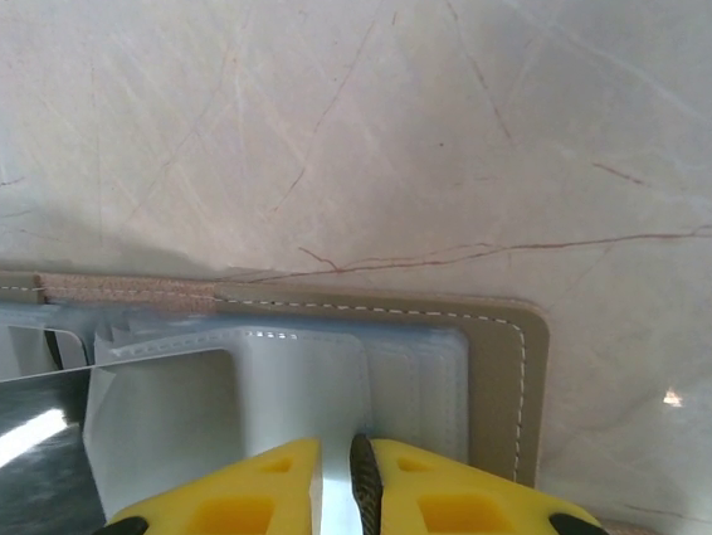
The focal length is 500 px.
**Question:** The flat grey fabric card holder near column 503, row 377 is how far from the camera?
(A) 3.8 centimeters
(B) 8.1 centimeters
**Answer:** B

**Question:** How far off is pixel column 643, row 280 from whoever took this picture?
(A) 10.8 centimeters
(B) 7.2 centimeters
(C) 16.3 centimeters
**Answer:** B

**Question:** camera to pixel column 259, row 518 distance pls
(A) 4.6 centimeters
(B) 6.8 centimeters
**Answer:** B

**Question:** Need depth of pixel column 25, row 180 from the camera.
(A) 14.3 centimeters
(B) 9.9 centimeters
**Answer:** B

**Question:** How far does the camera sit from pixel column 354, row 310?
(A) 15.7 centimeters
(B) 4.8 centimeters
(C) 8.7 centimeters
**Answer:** C

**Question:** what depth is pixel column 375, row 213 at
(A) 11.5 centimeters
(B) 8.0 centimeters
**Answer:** B

